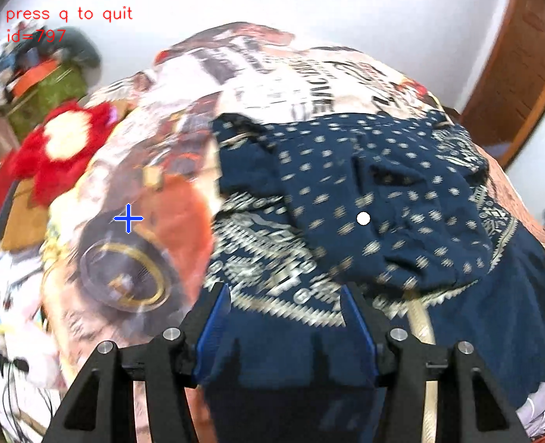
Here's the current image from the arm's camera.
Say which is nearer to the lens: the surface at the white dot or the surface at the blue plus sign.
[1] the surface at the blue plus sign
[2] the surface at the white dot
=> 2
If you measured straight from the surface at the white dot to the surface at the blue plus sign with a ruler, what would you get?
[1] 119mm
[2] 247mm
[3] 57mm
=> 2
